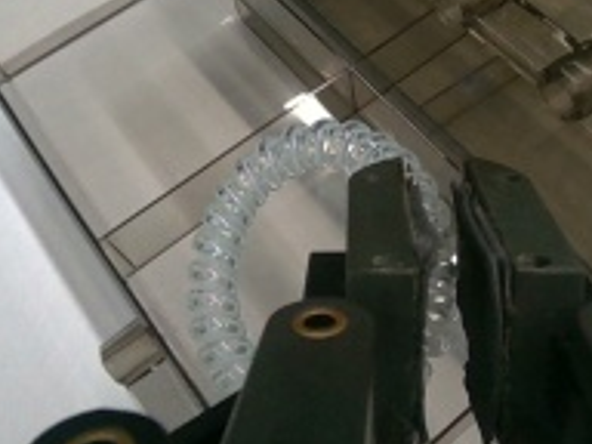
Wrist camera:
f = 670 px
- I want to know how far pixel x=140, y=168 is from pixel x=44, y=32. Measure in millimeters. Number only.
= 47
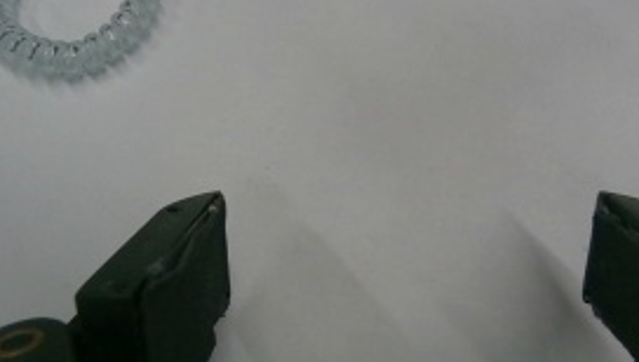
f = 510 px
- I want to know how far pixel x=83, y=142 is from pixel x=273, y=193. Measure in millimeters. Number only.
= 51
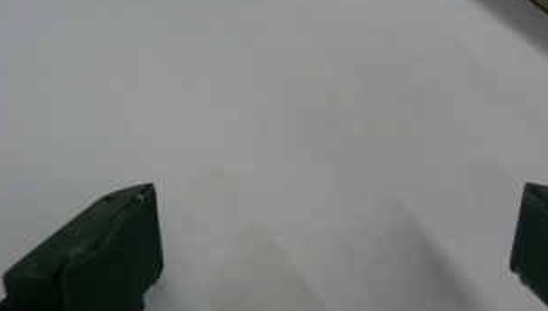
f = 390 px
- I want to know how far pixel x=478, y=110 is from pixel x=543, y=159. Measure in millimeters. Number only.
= 29
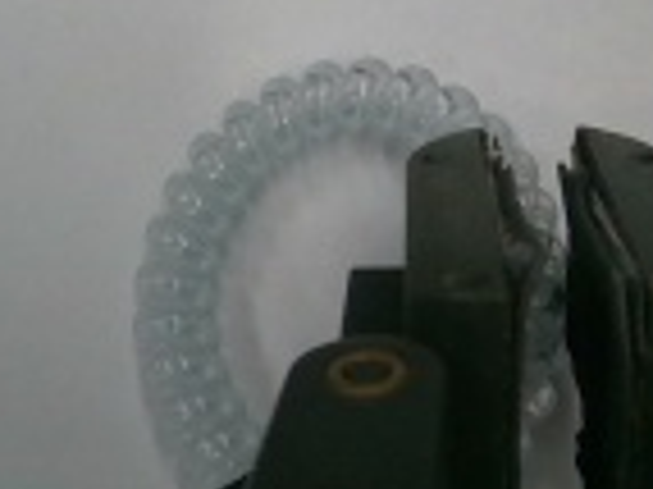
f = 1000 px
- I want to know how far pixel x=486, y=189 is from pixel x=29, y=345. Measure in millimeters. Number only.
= 60
